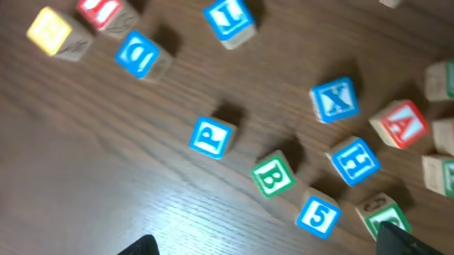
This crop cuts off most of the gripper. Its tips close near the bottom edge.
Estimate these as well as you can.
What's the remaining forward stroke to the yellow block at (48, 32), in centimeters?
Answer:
about 18.1 cm
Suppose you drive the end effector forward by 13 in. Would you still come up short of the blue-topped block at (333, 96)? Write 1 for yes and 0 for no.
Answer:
0
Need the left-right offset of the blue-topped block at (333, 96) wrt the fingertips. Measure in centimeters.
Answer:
right: 5.9 cm
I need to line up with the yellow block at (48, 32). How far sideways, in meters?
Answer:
left: 0.182 m
